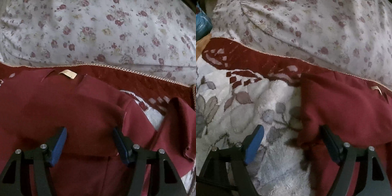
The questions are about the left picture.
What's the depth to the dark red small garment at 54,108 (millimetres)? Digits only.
140
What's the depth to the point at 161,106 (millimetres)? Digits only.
174
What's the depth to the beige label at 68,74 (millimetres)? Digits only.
204
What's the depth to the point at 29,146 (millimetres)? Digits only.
96
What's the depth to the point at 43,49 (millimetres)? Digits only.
248
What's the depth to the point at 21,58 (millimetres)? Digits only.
279
